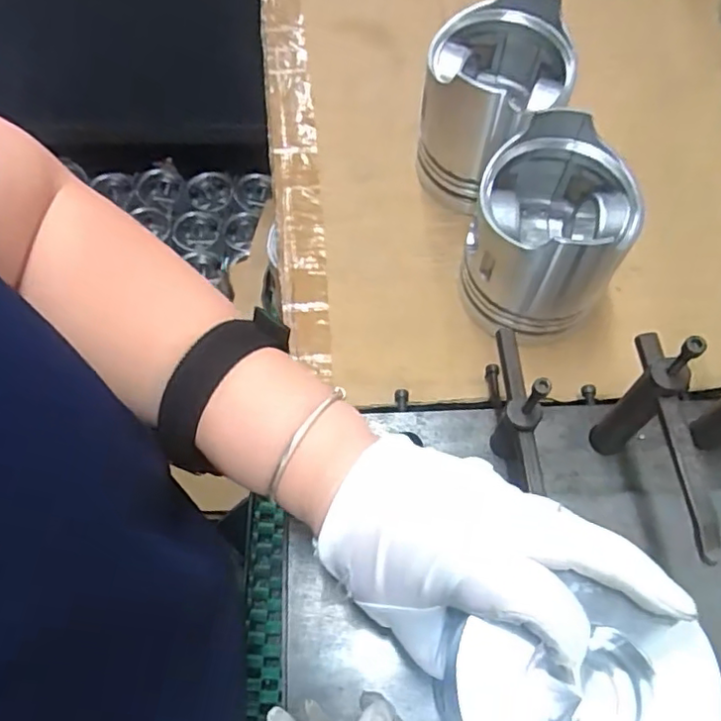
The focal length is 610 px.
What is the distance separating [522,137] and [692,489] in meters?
0.257

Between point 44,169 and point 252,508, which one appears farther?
point 252,508

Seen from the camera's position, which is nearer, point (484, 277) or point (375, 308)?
point (484, 277)

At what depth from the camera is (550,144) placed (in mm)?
442

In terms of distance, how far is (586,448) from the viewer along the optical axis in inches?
15.78

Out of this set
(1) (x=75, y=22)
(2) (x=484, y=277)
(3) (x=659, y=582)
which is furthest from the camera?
(1) (x=75, y=22)

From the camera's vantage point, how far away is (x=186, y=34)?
54.31 inches

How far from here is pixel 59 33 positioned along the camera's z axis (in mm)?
1425

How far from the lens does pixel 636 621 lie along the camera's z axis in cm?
23.1

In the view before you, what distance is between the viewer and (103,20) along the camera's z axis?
1385 mm

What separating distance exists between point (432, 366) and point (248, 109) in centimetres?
122.0

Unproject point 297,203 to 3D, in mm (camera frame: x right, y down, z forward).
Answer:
(-50, -122, 534)

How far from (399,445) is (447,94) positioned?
0.281 metres

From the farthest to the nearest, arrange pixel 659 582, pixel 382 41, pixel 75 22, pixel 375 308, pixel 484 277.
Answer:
pixel 75 22, pixel 382 41, pixel 375 308, pixel 484 277, pixel 659 582

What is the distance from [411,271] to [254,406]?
251 mm

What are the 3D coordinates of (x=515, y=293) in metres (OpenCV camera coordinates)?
(0.106, -0.041, 0.428)

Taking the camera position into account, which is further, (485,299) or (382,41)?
(382,41)

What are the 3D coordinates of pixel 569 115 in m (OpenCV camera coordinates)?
(0.138, -0.154, 0.431)

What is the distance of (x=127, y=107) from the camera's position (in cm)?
153.3

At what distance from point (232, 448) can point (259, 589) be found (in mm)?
239

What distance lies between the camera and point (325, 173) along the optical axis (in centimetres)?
55.2

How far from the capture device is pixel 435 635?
25.5 centimetres

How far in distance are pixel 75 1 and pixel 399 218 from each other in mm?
1176
